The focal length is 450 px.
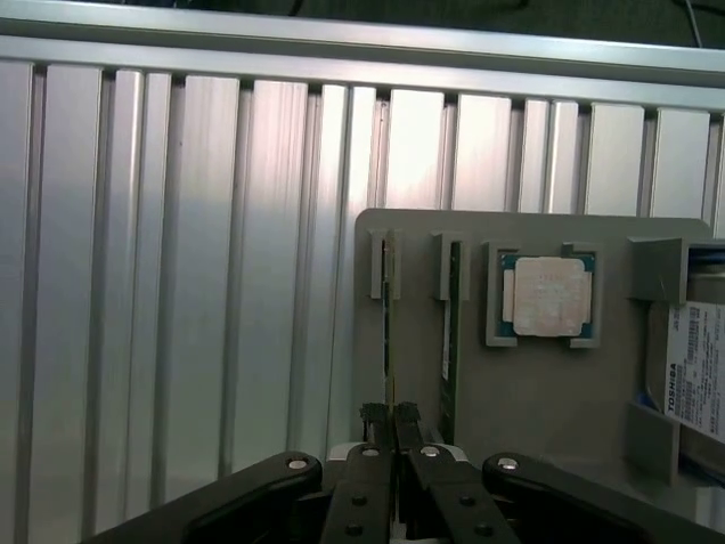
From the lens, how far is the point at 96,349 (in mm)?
263

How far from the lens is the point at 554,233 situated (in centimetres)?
25.7

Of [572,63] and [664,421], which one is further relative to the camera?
[572,63]

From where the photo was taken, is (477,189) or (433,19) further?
(433,19)

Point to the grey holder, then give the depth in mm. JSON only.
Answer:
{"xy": [546, 398], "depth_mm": 258}

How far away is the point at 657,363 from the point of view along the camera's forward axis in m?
0.244

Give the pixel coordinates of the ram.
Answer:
(389,341)

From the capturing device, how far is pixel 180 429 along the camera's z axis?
263 millimetres

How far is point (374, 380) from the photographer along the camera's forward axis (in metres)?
0.256

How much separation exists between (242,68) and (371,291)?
151 mm

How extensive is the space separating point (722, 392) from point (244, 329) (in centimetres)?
24.1

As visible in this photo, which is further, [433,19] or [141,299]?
[433,19]

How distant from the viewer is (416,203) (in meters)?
0.264

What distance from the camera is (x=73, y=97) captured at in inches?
10.26

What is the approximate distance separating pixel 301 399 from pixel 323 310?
0.178 feet

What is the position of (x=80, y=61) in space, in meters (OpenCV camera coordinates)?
(-0.164, -0.123, 0.259)

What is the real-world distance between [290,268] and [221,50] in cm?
13.5

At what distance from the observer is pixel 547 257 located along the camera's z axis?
0.838ft

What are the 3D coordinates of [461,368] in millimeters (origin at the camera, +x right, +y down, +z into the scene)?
(56, 56, 256)
